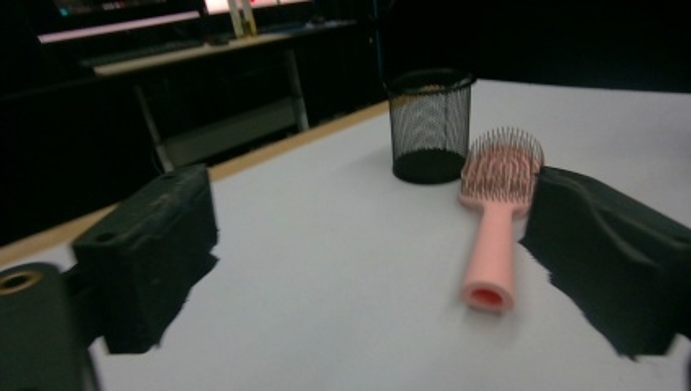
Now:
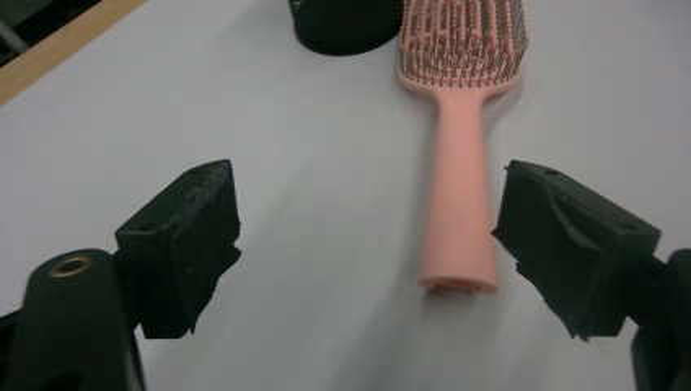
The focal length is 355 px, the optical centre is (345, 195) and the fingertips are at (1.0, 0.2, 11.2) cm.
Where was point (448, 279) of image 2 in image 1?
[480, 286]
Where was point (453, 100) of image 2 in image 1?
[493, 207]
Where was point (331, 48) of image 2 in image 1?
[415, 179]
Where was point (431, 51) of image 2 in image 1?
[481, 183]
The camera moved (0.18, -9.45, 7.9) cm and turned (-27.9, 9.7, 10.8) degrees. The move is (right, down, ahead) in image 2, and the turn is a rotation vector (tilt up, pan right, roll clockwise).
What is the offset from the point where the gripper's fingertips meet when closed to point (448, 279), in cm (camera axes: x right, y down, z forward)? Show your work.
Match in image 1: (480, 286)
Lens distortion: small
With the camera's turn undone = (480, 286) rotated by (27.9, -9.7, -10.8) degrees = (413, 89)
Shift in y = 89 − 279 = -190 px
Pixels from centre = 89 − 195 = -106 px
Depth = (focal length × move down − pixels from centre × move ahead) ÷ shift = (355 × (-9.45) − (-106) × 7.9) ÷ (-190) = (-3354.75 − (-837.4)) ÷ (-190) = -2517.35 ÷ (-190) = 13.2 cm
Right of the camera = (x − centre x) × depth ÷ focal length = (448 − 345) × 13.2 ÷ 355 = 3.8 cm
Down from the camera = (y − centre y) × depth ÷ focal length = (279 − 195) × 13.2 ÷ 355 = 3.1 cm
Offset = (right, down, depth) − fingertips = (3.8, 3.1, 13.2) − (1.0, 0.2, 11.2) = (2.8, 2.9, 2.0) cm
If I closed now, would that point be between the fingertips? no
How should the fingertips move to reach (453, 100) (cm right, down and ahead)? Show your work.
Match in image 1: (493, 207)
Lens distortion: small
With the camera's turn undone = (493, 207) rotated by (27.9, -9.7, -10.8) degrees = (422, 2)
Shift in y = 2 − 100 = -98 px
Pixels from centre = 2 − 195 = -193 px
Depth = (focal length × move down − pixels from centre × move ahead) ÷ shift = (355 × (-9.45) − (-193) × 7.9) ÷ (-98) = (-3354.75 − (-1524.7)) ÷ (-98) = -1830.05 ÷ (-98) = 18.7 cm
Right of the camera = (x − centre x) × depth ÷ focal length = (453 − 345) × 18.7 ÷ 355 = 5.7 cm
Down from the camera = (y − centre y) × depth ÷ focal length = (100 − 195) × 18.7 ÷ 355 = -5.0 cm
Offset = (right, down, depth) − fingertips = (5.7, -5.0, 18.7) − (1.0, 0.2, 11.2) = (4.7, -5.2, 7.5) cm
If I closed now, would that point be between the fingertips? no
